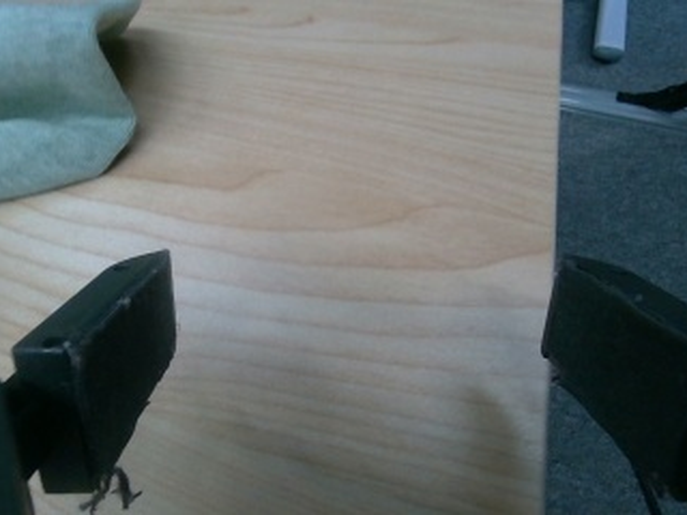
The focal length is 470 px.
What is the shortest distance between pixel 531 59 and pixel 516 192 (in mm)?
80

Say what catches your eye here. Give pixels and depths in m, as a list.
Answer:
- green sock [20,97]: 0.143 m

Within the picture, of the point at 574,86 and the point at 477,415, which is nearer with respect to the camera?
the point at 477,415

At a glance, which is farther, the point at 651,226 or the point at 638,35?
the point at 638,35

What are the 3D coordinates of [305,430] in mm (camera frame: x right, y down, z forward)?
(-9, 41, 110)

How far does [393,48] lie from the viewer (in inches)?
7.96

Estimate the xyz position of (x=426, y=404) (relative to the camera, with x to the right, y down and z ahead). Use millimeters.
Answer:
(20, 36, 115)

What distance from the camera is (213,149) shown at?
0.163 meters

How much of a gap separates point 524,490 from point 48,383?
0.320 ft

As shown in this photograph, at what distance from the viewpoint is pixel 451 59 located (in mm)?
198

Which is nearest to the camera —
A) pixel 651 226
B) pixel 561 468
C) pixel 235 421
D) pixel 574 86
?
pixel 235 421

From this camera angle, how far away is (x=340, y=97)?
0.595ft

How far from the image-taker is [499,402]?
4.56 inches

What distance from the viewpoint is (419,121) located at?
0.175m

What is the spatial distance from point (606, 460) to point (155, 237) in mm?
744

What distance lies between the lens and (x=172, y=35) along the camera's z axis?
204mm

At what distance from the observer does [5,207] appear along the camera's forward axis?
5.70 inches

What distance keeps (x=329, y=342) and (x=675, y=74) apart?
1302 mm
